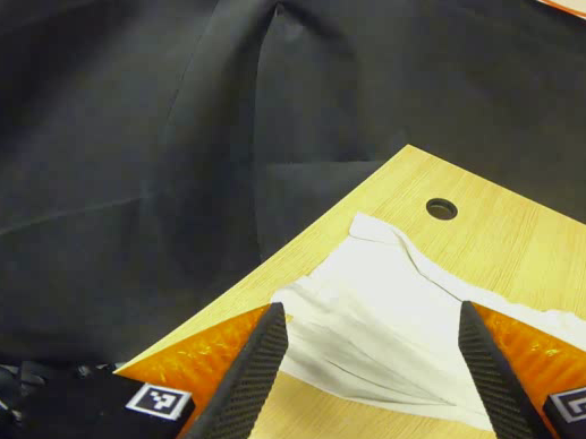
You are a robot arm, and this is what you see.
Operator: Tell me if the point at x=552, y=59 is farther away than the point at x=321, y=220.
Robot: no
Operator: Could you tell me how far apart the point at x=286, y=155 and the point at x=344, y=320 really are? Answer in a sentence.
Robot: It comes to 44.0 centimeters.
Operator: how far is the point at x=256, y=257 from the point at x=321, y=220 in real life
Tell me briefly.
Robot: Close to 38.7 centimeters.
Operator: I'd like the distance from the camera to the point at x=361, y=276. Tell me briefly.
Robot: Depth: 50.6 centimeters.
Operator: Let me know the depth of the point at x=256, y=257. Answer in a sentence.
Robot: That's 93.6 centimeters.
Operator: Depth reading at the point at x=286, y=155? Tell me briefly.
Robot: Close to 76.4 centimeters.
